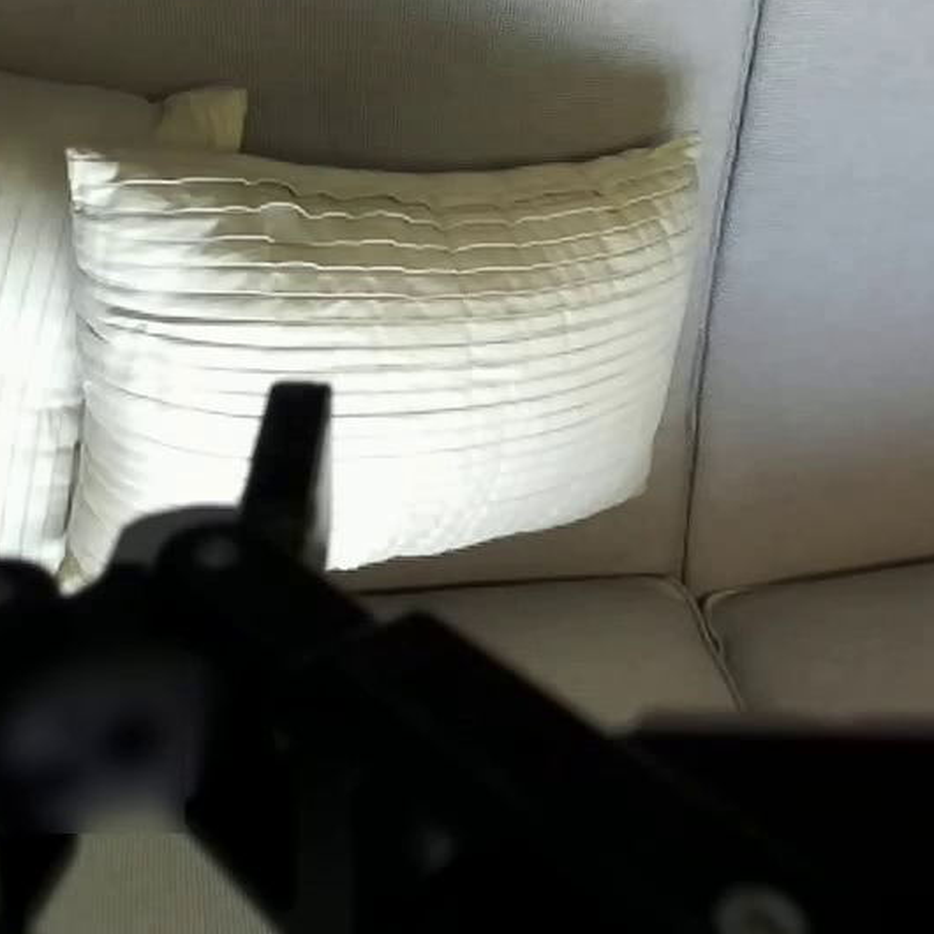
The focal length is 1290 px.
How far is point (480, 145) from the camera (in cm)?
83.8
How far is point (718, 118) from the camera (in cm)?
87.4
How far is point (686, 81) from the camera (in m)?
0.856
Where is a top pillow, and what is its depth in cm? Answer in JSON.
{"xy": [402, 342], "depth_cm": 68.7}
